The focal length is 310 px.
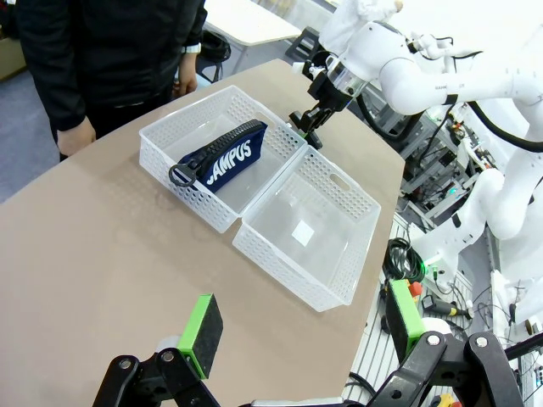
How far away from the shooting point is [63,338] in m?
0.297

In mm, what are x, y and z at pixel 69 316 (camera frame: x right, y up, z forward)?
(-258, -138, 317)

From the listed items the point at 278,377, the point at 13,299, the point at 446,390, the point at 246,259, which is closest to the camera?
the point at 13,299

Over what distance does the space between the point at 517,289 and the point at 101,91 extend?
152.1 cm

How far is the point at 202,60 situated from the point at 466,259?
112.89 inches

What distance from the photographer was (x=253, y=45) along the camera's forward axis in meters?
1.061

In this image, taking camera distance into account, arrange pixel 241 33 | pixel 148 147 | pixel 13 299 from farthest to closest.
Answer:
1. pixel 241 33
2. pixel 148 147
3. pixel 13 299

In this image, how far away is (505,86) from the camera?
452mm

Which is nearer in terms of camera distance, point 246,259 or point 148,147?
point 148,147

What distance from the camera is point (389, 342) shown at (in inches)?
28.41

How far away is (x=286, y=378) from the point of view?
0.411 meters

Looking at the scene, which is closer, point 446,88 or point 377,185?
point 446,88

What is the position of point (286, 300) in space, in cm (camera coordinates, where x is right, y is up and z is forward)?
(2.2, -15.1, 49.2)

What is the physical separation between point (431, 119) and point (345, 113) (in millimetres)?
1534

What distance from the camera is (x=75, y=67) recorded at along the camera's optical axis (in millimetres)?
435

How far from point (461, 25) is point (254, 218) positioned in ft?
12.172

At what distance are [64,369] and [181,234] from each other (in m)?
0.271

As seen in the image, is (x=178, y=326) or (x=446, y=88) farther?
(x=446, y=88)

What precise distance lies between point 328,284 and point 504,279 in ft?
3.193

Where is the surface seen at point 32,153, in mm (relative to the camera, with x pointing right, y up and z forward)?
(-1267, 294, 1261)

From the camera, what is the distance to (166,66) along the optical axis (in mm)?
633

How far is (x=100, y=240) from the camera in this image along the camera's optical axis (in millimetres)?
396

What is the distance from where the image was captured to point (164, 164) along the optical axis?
457 millimetres
